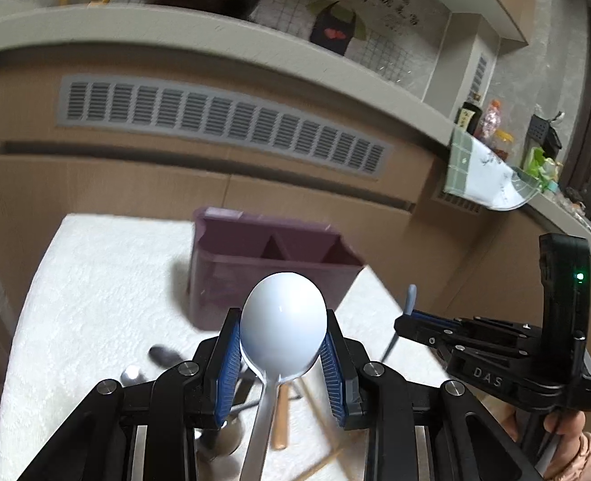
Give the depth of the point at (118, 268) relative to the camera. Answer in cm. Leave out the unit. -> 30.2
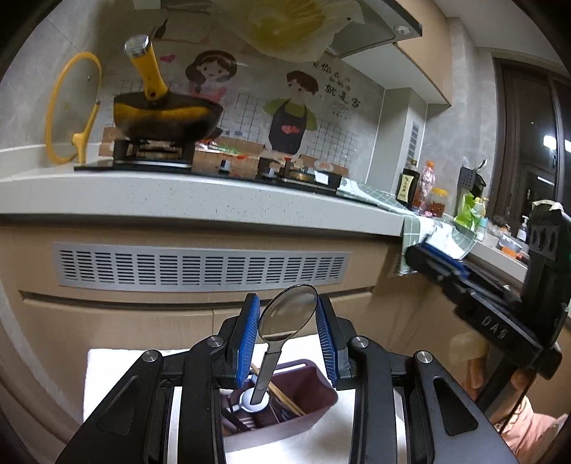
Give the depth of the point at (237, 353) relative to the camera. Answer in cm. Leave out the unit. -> 7.3
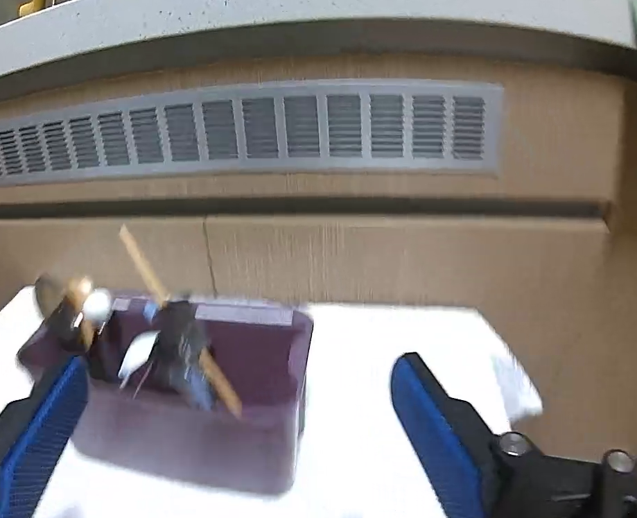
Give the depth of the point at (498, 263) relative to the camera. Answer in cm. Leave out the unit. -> 41.6
